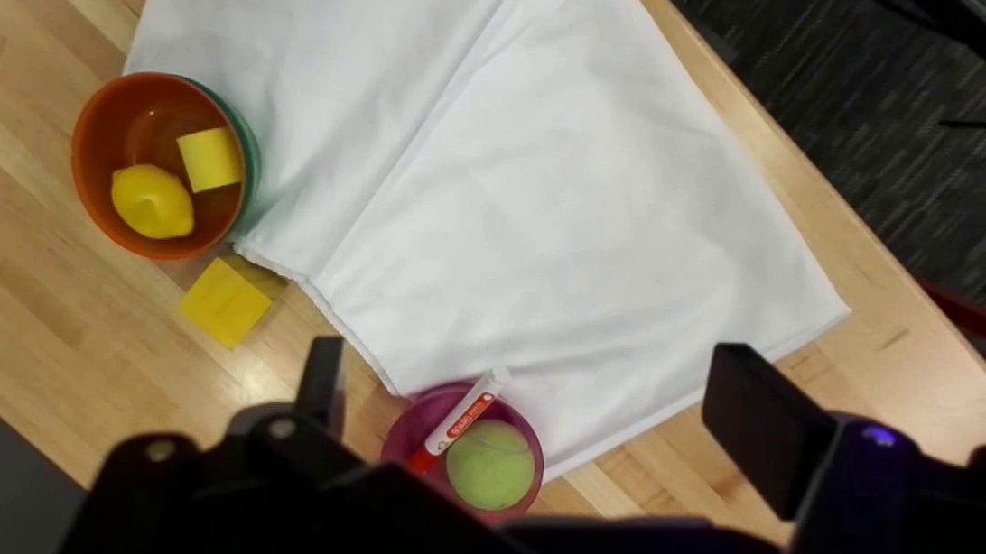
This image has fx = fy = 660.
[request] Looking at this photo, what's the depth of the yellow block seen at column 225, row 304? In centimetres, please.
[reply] 46.8 centimetres
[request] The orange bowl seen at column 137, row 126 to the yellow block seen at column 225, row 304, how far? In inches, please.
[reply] 5.6 inches
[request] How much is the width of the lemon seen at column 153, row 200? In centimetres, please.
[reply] 5.3 centimetres
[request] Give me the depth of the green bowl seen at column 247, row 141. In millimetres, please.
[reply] 439 millimetres
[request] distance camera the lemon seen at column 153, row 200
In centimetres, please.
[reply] 44.0 centimetres
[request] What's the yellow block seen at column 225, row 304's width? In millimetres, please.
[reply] 51 millimetres
